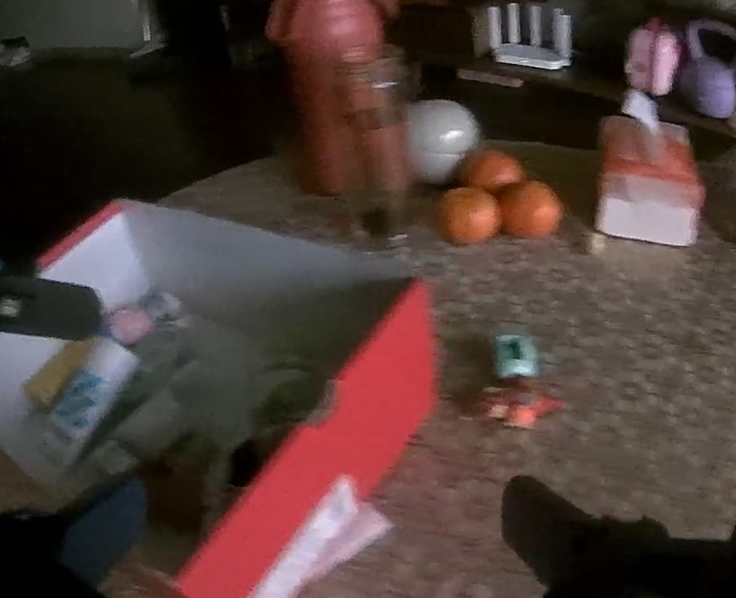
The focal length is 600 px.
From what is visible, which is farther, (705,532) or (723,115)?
(723,115)

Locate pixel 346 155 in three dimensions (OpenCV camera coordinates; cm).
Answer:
(-1.7, -12.1, 50.6)

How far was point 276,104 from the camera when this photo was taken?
7.175 feet

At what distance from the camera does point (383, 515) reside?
0.344 meters

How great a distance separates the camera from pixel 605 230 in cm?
52.9

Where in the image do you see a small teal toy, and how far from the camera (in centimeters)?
(514, 355), 41.0 centimeters

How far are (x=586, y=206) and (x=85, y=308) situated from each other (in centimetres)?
50.5

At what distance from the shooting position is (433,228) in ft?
1.854

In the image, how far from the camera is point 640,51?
1.455 m

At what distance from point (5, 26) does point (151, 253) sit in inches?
172.23

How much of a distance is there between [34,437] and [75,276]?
131 mm

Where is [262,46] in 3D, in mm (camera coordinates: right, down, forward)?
(-430, -1070, 2398)

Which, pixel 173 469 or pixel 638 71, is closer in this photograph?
pixel 173 469

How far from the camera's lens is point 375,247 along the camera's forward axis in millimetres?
551

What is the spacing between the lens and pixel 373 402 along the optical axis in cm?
32.1

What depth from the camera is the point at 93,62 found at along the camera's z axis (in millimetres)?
3111

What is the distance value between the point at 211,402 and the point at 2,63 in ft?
15.006

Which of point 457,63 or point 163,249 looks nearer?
point 163,249

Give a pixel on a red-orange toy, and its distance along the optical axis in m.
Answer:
[513, 407], 0.383 m
